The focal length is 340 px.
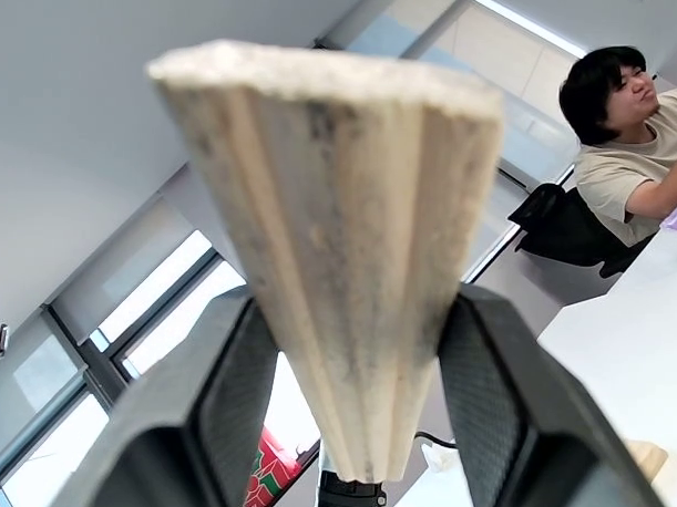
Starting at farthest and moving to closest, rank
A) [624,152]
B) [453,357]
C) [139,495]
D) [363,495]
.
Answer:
1. [624,152]
2. [363,495]
3. [453,357]
4. [139,495]

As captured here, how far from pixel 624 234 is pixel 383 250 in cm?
136.0

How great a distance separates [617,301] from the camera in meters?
0.646

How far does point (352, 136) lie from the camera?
0.052m

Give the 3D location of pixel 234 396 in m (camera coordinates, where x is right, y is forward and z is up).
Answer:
(-0.020, 0.062, -0.027)

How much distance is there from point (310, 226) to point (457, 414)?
0.173 feet

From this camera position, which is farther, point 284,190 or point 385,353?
point 385,353

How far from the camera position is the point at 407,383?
0.090 m

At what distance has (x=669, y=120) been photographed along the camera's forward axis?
0.989 metres

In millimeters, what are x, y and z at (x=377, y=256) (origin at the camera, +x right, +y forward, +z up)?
(7, 64, -1)

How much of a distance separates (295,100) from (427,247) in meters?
0.034

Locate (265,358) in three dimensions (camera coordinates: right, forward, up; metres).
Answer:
(-0.017, 0.076, -0.024)

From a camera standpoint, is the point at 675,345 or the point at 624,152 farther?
the point at 624,152

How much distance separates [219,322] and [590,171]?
1301mm

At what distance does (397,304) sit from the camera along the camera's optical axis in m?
0.071

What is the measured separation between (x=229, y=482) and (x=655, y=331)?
619mm

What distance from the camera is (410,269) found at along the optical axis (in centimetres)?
6.6

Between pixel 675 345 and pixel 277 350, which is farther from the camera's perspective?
pixel 675 345

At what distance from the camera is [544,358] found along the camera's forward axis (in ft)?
0.195

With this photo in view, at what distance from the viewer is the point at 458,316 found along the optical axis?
7.3 centimetres

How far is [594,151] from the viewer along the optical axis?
1.068 m

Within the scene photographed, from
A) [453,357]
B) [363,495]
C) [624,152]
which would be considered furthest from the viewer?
[624,152]

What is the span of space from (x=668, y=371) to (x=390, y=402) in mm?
471
